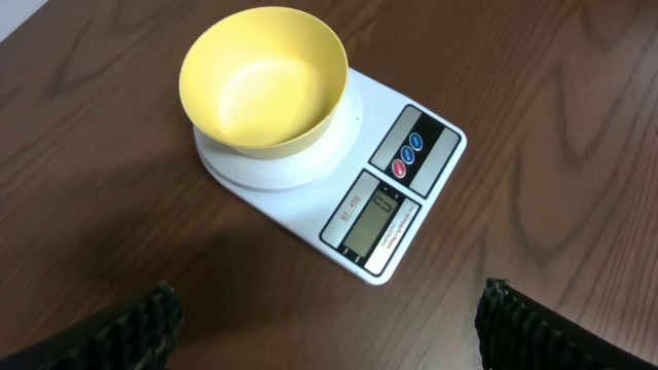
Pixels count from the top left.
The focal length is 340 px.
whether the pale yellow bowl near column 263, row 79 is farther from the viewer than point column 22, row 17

no

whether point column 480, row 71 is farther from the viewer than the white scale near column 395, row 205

yes

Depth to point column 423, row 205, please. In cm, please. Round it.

about 26 cm

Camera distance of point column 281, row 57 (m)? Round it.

about 0.28 m

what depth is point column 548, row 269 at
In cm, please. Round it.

about 26 cm

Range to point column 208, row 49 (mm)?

about 250 mm

